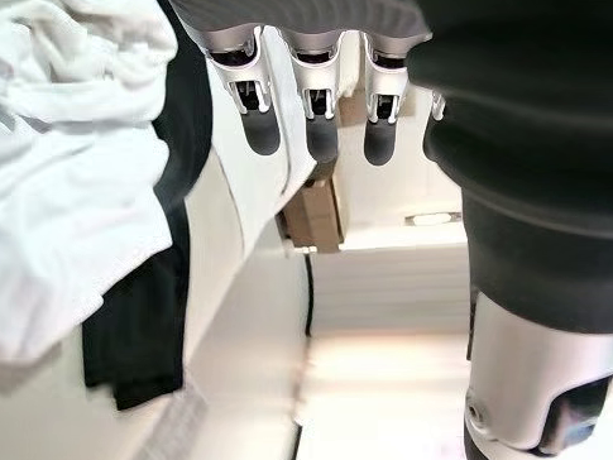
How far from the camera would you say the spot at pixel (372, 52) is in mm? A rough figure will do. Digits only. 118
How far from the camera would you say the spot at pixel (582, 357) is in mm? A rough figure will do. Digits only. 90
How far from the camera would you say the spot at pixel (28, 125) is in mm? A rough figure will do. Digits only. 288
